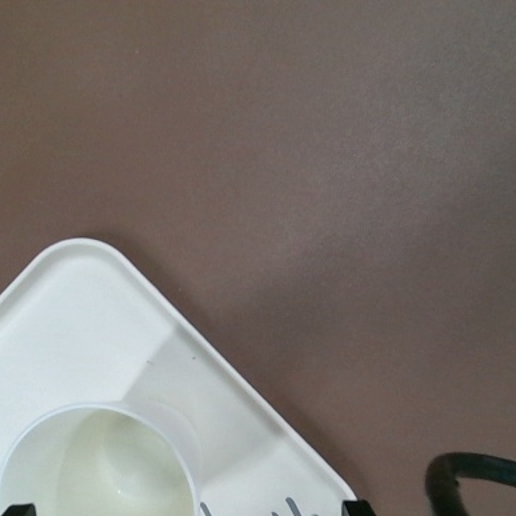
Prompt: Should the robot move its gripper left or right to get away from the tray at <82, 330>?
Response: right

Prompt: From the camera's view, is the gripper positioned to the right of the cup at <108, 470>? Answer yes or no.
Response: yes

Prompt: The cup at <108, 470> won't move. To reach it, does the tray at <82, 330> go up or down in the image?
Response: down

